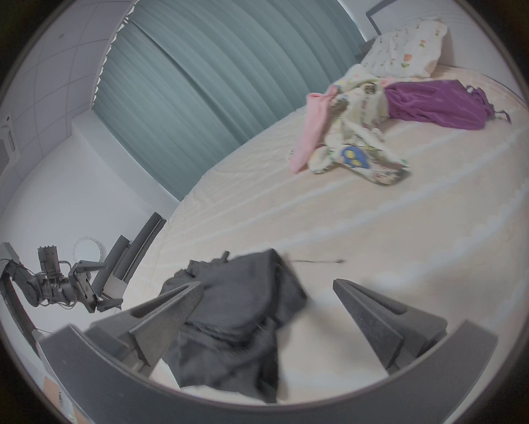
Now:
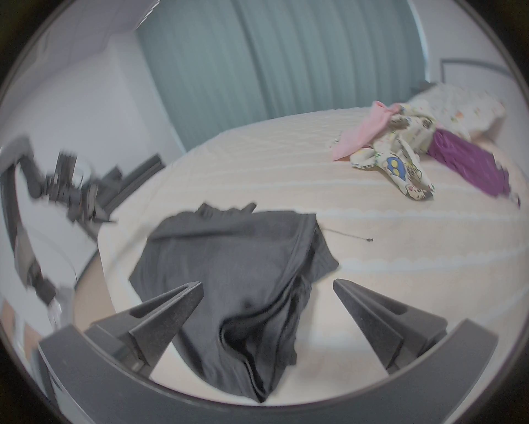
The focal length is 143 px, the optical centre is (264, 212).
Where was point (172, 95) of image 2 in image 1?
[148, 155]
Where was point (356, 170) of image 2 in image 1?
[318, 176]
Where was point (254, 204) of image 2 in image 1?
[227, 252]
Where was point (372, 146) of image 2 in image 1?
[324, 143]
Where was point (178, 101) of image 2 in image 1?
[156, 159]
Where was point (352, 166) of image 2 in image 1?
[313, 173]
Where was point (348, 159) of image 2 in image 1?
[307, 167]
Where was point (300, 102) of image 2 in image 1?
[262, 118]
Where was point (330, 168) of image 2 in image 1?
[293, 184]
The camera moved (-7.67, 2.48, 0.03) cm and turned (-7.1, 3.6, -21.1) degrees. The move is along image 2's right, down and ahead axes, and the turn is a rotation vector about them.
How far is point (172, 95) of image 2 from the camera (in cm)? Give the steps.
Match in image 1: (148, 155)
Lens distortion: too large to triangulate
Depth ≈ 151.9 cm
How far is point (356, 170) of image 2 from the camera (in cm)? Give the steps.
Match in image 1: (318, 176)
Lens distortion: too large to triangulate
Depth ≈ 25.0 cm
